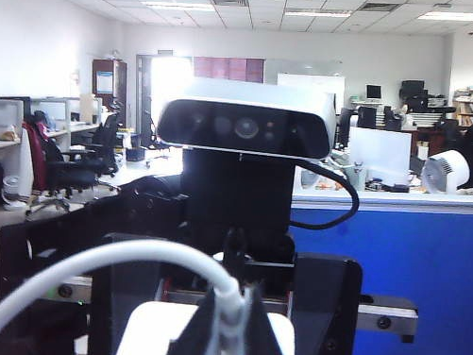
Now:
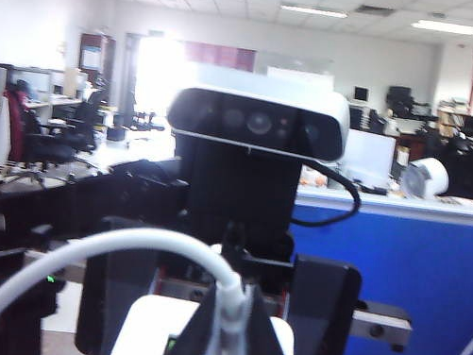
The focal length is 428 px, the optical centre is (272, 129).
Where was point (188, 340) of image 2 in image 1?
on the gripper
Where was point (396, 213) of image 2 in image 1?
[411, 209]
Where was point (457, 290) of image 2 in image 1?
out of view
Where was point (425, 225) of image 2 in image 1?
[441, 218]
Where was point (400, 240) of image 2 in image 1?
[417, 236]
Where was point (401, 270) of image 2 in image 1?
[421, 266]
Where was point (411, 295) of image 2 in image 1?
[434, 291]
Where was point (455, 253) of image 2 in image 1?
out of view
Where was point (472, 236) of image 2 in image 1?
out of view
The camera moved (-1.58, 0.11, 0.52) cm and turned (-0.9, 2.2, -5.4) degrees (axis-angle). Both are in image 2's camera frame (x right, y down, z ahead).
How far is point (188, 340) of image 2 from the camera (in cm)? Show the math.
In image 1: it moves with the camera, so can't triangulate
Depth ≈ 8.0 cm
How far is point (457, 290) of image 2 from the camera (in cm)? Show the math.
In image 1: out of view, so can't triangulate
Depth ≈ 64.4 cm
